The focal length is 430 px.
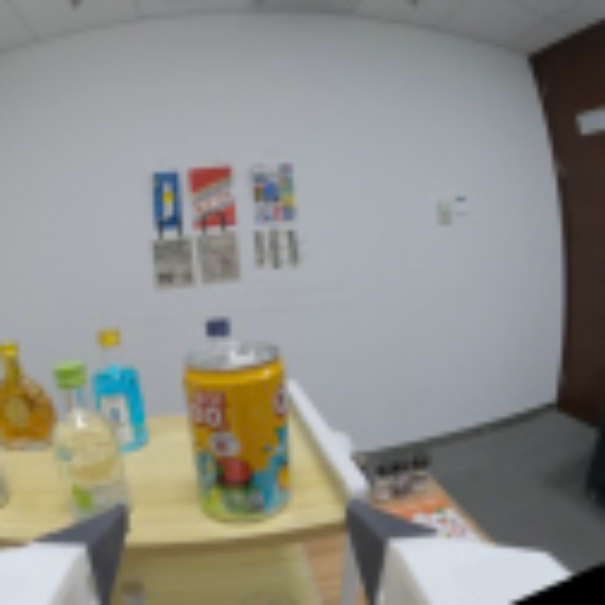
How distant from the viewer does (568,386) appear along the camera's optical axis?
2552 mm

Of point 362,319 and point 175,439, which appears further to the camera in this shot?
point 362,319

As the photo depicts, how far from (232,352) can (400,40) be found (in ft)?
8.448

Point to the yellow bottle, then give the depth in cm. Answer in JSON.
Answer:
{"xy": [26, 410], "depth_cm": 28.6}

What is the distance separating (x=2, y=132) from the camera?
5.395ft

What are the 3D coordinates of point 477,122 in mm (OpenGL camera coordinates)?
(1139, 1103, -2283)

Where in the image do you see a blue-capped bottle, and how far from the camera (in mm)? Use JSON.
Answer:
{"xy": [117, 396], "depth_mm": 293}

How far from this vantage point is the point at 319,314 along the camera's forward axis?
7.006 feet

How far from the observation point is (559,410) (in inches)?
103.94

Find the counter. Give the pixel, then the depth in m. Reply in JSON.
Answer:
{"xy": [170, 520], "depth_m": 0.210}

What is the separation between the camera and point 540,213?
2.462m

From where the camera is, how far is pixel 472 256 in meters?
2.337

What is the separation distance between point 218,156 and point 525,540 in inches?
90.61

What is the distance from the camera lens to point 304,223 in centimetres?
207.4

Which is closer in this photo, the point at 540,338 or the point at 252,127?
the point at 252,127

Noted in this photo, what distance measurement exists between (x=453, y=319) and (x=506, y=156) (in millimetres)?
1120

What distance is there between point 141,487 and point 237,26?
232.1cm

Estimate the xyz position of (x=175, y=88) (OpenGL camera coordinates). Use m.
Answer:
(-0.599, 1.091, -1.856)

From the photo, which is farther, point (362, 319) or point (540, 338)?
point (540, 338)

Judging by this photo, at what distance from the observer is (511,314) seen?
2456 millimetres
